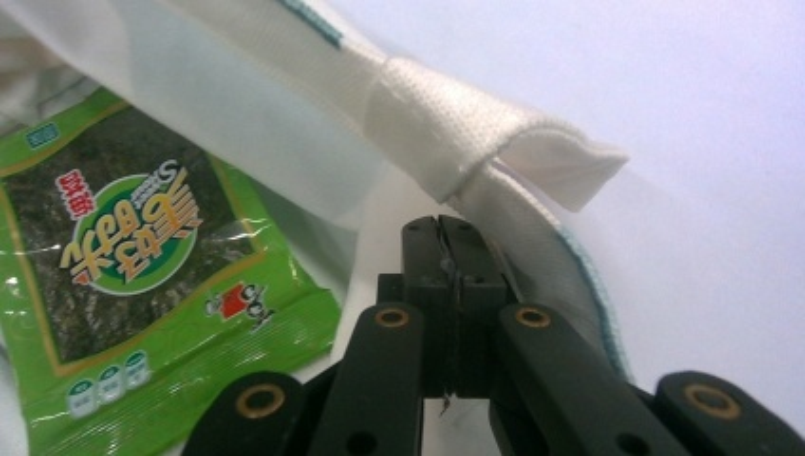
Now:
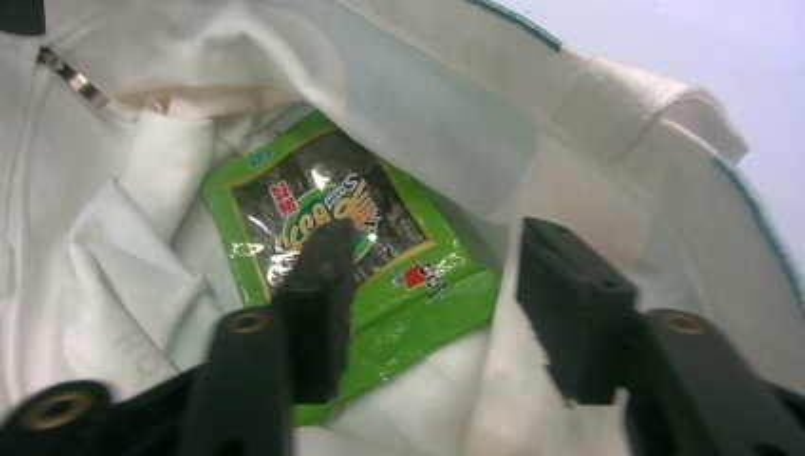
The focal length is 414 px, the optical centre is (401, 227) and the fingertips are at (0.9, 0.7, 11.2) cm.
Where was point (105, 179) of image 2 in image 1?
out of view
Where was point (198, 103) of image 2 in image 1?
out of view
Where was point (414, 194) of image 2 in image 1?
[242, 190]
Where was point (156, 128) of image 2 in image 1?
out of view
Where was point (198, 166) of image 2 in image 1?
out of view
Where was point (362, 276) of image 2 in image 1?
[169, 301]
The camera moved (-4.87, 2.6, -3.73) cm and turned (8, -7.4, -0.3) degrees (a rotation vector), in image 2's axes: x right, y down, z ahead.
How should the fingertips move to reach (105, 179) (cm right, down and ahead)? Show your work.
Match in image 1: out of view, so can't triangulate
Depth ≈ 22.2 cm
Right of the camera ≈ -16.1 cm
Down from the camera ≈ -2.6 cm
From the fingertips = (right, down, depth) - fingertips = (-16.1, -2.6, 22.2) - (0.9, 0.7, 11.2) = (-17.0, -3.3, 11.0) cm
Between the fingers? no
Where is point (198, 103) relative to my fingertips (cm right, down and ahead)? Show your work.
Match in image 1: out of view, so can't triangulate
Depth ≈ 22.4 cm
Right of the camera = (x - centre x) * depth / focal length = (198 - 401) * 22.4 / 414 = -11.0 cm
Down from the camera = (y - centre y) * depth / focal length = (103 - 227) * 22.4 / 414 = -6.7 cm
From the fingertips = (right, down, depth) - fingertips = (-11.0, -6.7, 22.4) - (0.9, 0.7, 11.2) = (-11.9, -7.4, 11.2) cm
Between the fingers? no
